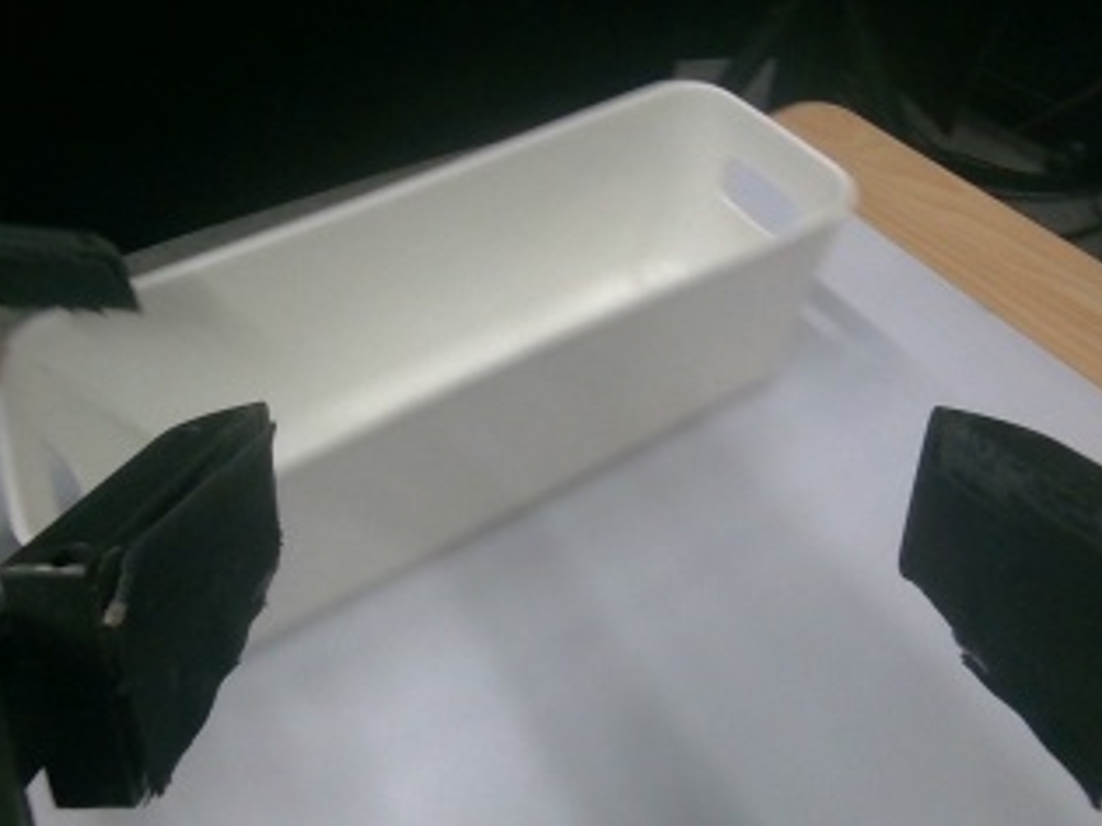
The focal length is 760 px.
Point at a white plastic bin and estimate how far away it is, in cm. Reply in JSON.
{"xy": [481, 327], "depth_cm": 34.2}
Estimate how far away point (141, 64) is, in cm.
108.3
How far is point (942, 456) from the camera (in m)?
0.083
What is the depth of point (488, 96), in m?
1.357
